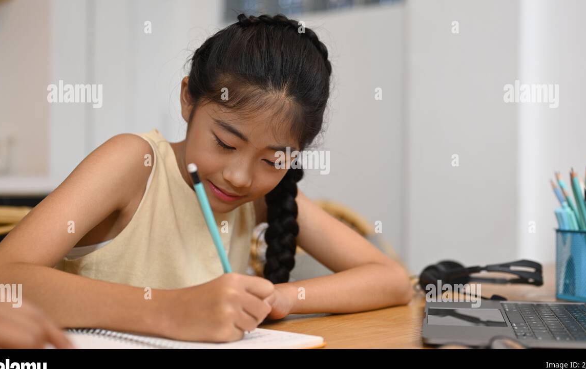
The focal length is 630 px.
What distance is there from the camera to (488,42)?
7.77 feet

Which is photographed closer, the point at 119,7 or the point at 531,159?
the point at 531,159

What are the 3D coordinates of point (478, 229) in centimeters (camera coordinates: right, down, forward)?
(71, 17, 240)

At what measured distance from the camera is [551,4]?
2.37 meters

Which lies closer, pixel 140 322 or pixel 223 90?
pixel 140 322

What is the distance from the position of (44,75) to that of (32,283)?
92.7 inches

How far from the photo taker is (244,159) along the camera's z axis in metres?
0.87

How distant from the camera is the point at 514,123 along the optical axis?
2.32 meters

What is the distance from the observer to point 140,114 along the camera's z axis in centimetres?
312

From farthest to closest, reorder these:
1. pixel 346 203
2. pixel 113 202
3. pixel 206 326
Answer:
pixel 346 203 → pixel 113 202 → pixel 206 326

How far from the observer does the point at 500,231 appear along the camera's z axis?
2.35m

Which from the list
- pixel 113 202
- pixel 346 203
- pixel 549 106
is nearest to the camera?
pixel 113 202

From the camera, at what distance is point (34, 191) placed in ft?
8.70

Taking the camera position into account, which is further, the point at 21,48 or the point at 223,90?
the point at 21,48

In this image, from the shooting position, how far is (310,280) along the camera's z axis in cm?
91

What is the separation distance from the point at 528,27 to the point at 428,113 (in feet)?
1.60

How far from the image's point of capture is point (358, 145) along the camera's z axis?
110 inches

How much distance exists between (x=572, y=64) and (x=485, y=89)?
0.32 metres

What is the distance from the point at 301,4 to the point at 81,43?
104cm

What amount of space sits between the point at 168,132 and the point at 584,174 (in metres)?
1.96

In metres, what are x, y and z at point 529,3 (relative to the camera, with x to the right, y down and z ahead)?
(0.90, -0.68, 2.36)

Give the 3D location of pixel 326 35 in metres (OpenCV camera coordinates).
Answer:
(0.15, -0.67, 2.81)

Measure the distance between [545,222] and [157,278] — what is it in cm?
176
